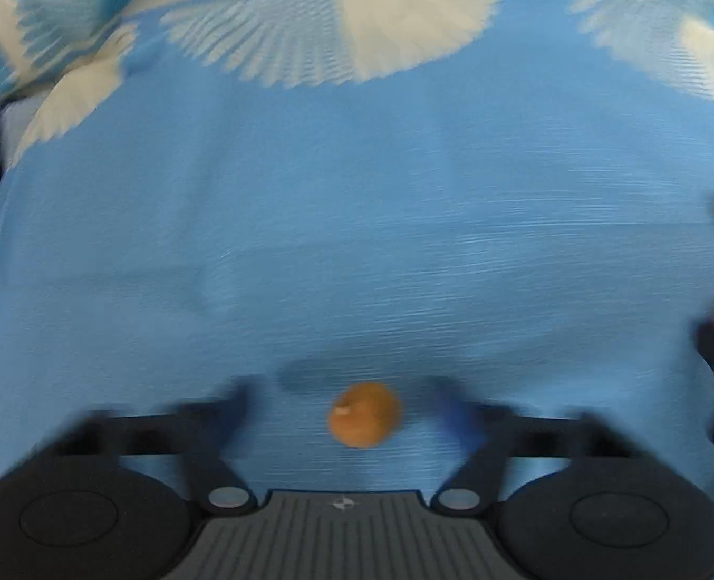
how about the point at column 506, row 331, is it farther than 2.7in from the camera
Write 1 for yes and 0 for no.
1
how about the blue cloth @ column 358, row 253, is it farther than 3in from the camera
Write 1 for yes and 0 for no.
1
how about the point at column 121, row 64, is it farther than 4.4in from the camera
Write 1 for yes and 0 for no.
1
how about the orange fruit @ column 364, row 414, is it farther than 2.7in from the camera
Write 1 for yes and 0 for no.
1
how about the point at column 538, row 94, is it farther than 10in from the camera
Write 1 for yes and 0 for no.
0
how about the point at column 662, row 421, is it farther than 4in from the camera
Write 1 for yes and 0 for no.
1
